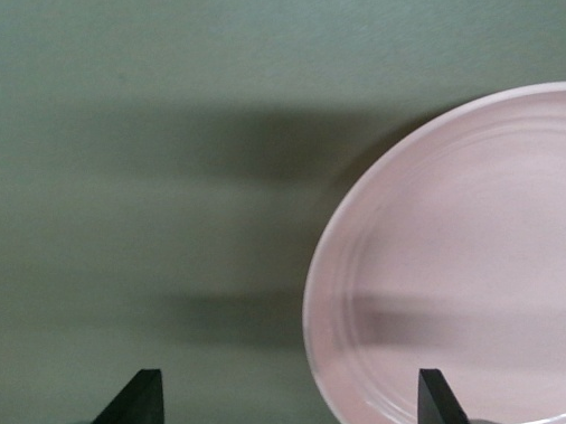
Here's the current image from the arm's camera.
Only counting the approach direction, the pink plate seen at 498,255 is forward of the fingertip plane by 4.0 cm.
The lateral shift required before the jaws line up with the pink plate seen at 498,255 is 9.4 cm to the right.
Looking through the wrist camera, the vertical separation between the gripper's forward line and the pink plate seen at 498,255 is 4.0 cm up.
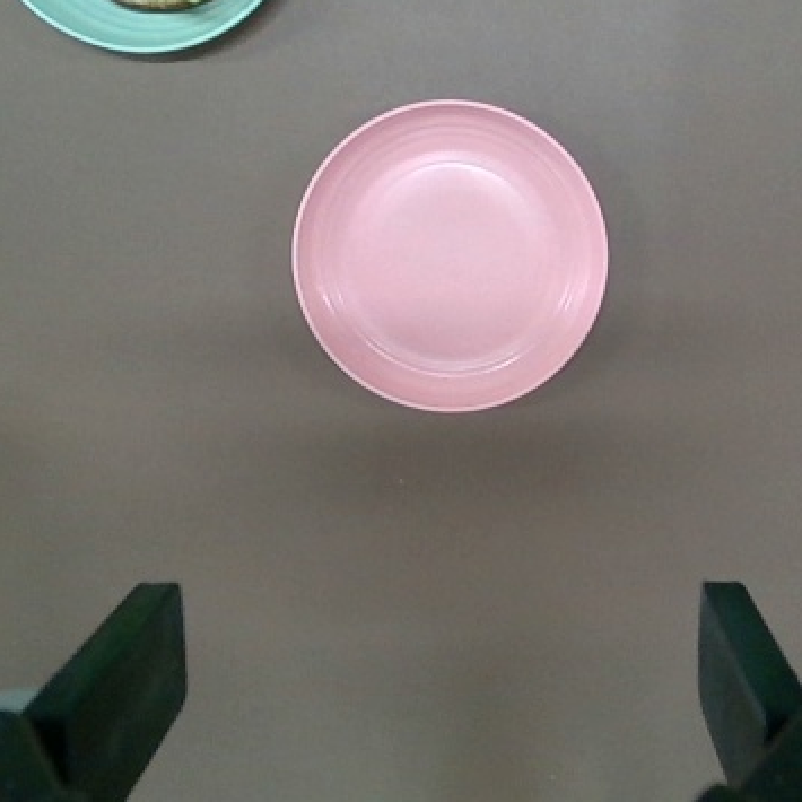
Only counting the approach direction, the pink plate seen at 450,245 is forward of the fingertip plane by 41.6 cm.
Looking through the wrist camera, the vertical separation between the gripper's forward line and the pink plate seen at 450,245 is 4.4 cm up.
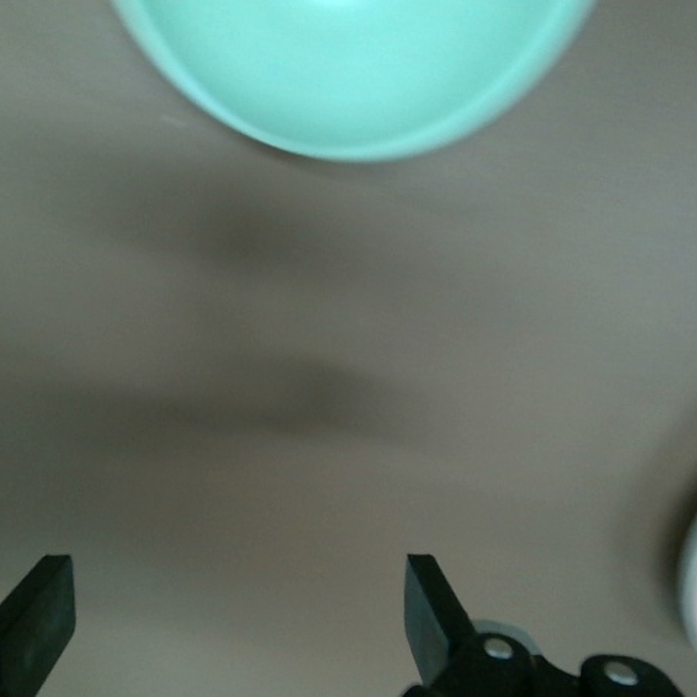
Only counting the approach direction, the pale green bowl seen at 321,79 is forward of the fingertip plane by 4.8 cm.
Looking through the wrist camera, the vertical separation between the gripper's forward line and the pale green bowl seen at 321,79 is 15.6 cm up.
